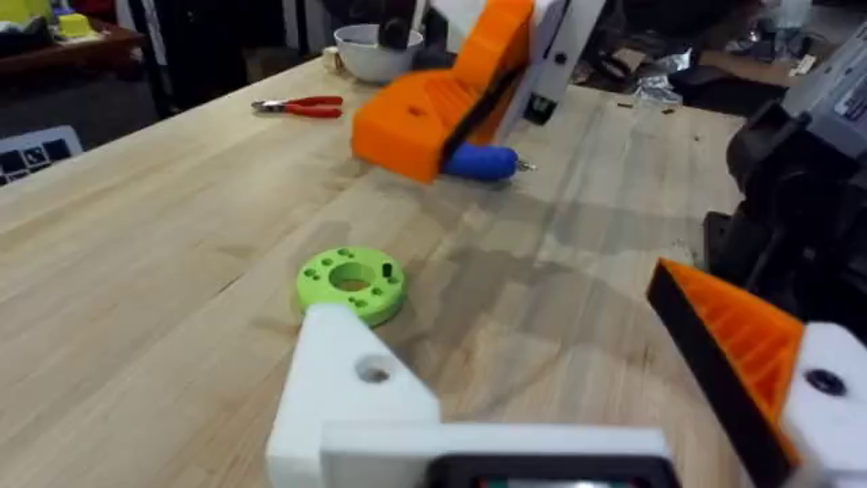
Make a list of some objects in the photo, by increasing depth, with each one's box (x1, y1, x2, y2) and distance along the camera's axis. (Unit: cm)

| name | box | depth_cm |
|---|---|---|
| green plastic ring | [297, 247, 405, 328] | 41.6 |
| red handled pliers | [252, 96, 343, 118] | 73.3 |
| white bowl | [333, 24, 423, 84] | 78.4 |
| yellow block | [58, 14, 92, 38] | 131.2 |

